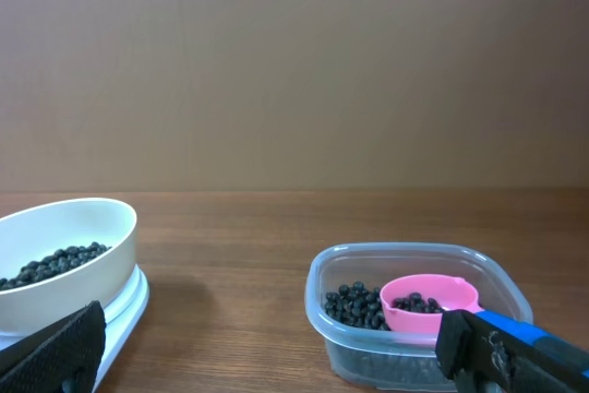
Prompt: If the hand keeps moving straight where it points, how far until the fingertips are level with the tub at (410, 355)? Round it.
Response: About 9 cm, forward only.

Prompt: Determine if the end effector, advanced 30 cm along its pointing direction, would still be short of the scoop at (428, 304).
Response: No.

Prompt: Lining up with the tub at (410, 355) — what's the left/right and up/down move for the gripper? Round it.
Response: Shift 9 cm to the right and 12 cm down.

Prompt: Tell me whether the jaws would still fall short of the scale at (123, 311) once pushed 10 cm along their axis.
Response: Yes.

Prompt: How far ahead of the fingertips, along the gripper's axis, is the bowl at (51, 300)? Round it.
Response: Around 14 cm forward.

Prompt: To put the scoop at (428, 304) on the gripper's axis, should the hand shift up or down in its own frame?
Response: In the tool frame, pointing straight at the scoop at (428, 304) requires the gripper to move down.

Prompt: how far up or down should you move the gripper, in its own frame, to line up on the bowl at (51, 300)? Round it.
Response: The up/down offset of the bowl at (51, 300) from the tool axis, in the end effector's frame, is 12 cm down.

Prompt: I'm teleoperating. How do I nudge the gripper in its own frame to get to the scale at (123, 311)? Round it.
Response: The TCP reaches the scale at (123, 311) after a tool-frame translation of 15 cm to the left, 17 cm down and 19 cm forward.

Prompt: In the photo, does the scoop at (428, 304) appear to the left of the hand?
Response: No.

